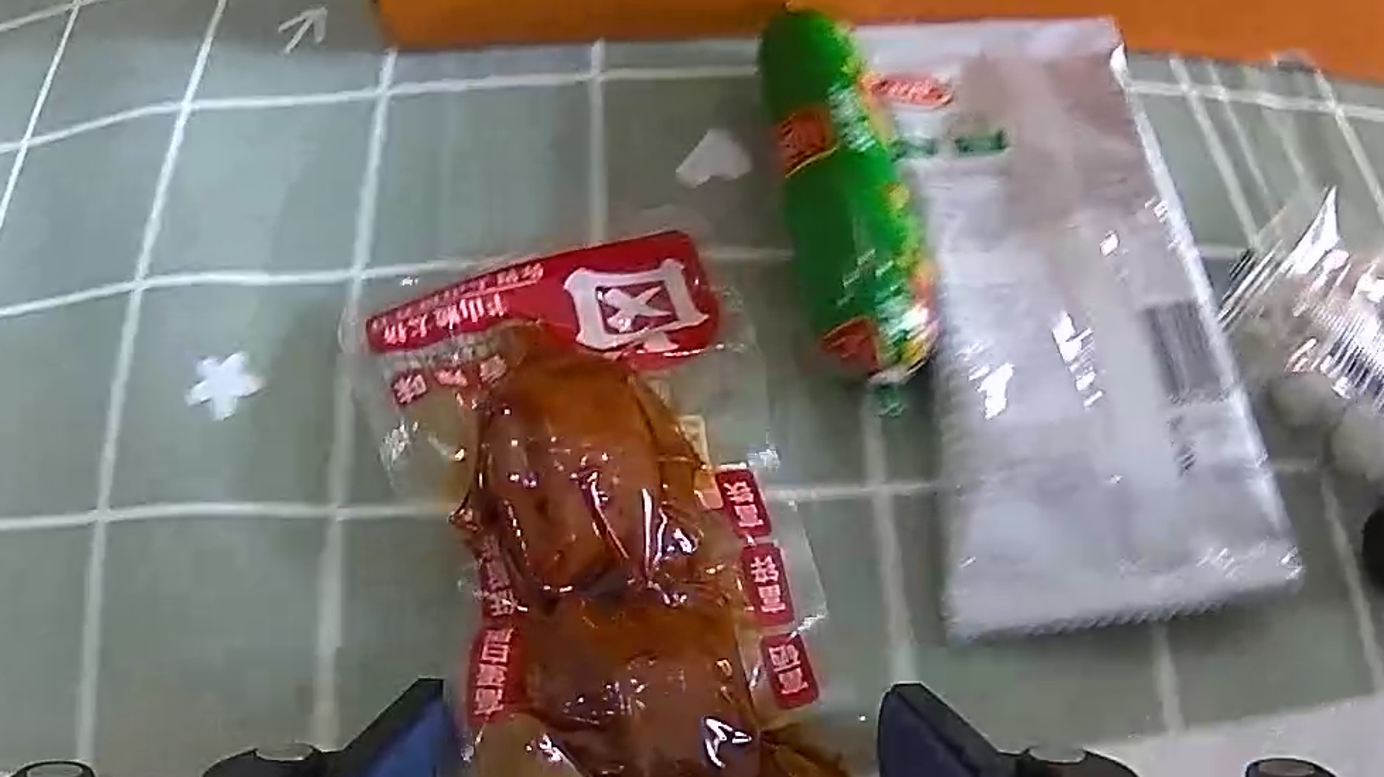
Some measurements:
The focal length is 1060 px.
Were the silver pouch exchanged with an item placed at the very middle of the picture, in which direction, right or left, would the item be carried? Format: JSON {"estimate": "right"}
If the picture stays fixed, which way must the frame move to put the silver pouch in the centre, right or left? Format: JSON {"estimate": "right"}
